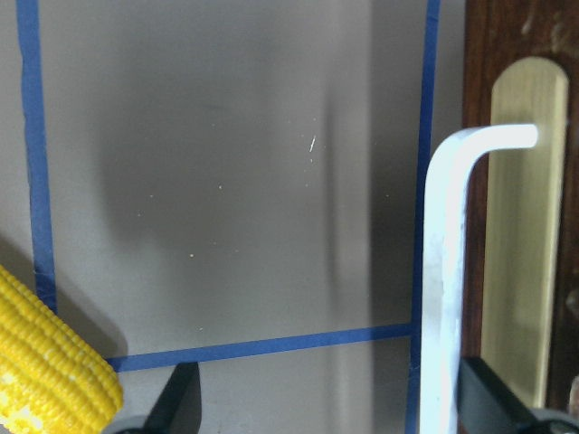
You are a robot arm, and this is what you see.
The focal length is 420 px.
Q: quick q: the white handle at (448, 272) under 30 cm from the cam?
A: yes
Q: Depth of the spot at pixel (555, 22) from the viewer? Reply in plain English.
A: The depth of the spot at pixel (555, 22) is 13.2 cm.
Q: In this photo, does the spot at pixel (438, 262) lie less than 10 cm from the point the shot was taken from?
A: no
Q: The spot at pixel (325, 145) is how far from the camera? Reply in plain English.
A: Seen from the camera, the spot at pixel (325, 145) lies at a depth of 27.2 cm.
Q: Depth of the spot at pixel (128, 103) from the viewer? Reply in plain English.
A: The spot at pixel (128, 103) lies at roughly 23.5 cm from the camera.
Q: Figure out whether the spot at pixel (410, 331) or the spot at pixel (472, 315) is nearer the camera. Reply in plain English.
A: Between the spot at pixel (472, 315) and the spot at pixel (410, 331), the one that comes first in depth is the spot at pixel (472, 315).
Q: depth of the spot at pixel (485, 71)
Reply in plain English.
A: From the viewpoint of this photo, the spot at pixel (485, 71) is 15.5 cm away.
